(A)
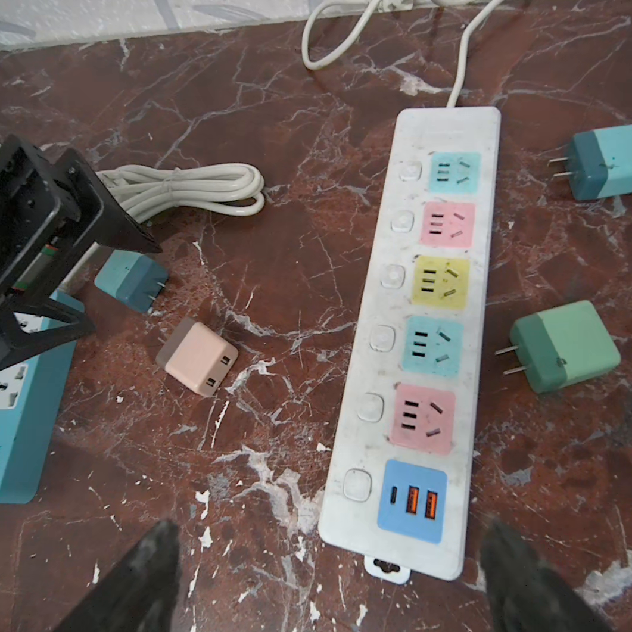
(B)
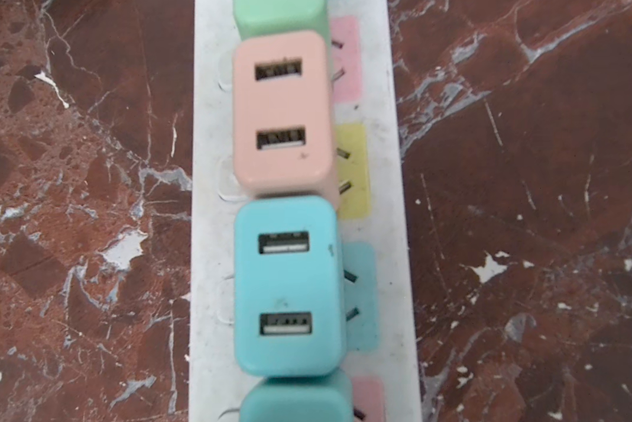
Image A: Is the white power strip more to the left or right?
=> right
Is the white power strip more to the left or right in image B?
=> left
